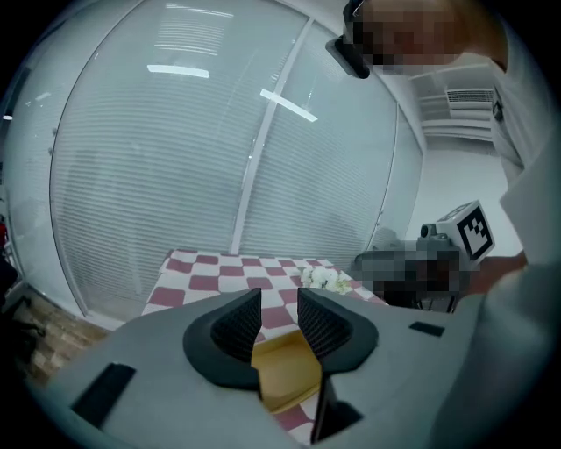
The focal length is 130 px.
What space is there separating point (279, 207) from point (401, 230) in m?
1.686

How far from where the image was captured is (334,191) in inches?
28.42

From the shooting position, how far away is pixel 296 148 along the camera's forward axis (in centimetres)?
56.9

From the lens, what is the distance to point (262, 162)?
0.529m

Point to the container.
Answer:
(285, 372)

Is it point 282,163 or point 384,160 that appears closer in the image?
point 282,163

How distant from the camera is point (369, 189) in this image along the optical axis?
2.777 feet

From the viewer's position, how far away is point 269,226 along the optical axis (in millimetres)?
622

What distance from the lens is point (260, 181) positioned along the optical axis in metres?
0.550

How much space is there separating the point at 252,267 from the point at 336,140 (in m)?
0.771

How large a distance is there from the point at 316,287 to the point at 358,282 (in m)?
0.279

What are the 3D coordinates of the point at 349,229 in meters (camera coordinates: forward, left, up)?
(0.861, -0.474, -0.045)

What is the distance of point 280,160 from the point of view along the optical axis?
0.556 meters

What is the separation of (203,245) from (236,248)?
14.0 centimetres

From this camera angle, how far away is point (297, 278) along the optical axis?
0.502m

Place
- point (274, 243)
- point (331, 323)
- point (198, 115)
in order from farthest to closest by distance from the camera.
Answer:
point (274, 243)
point (198, 115)
point (331, 323)

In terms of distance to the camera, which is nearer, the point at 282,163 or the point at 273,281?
the point at 273,281

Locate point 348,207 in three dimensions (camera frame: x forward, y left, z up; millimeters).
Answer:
(801, -436, 100)
